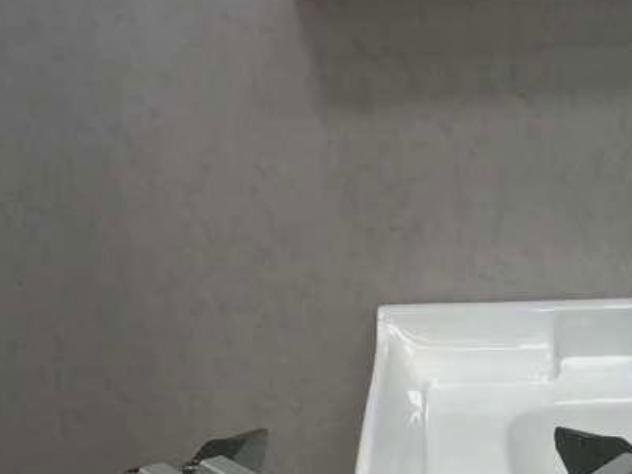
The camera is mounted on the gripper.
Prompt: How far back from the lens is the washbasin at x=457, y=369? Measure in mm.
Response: 708 millimetres

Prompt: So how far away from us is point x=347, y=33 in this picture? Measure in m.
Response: 0.699 metres

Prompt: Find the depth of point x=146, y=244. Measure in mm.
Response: 805 millimetres

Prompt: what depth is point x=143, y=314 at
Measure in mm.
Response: 833 millimetres

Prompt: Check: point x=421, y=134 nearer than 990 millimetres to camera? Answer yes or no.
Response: yes

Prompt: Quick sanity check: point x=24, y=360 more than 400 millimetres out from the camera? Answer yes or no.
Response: yes

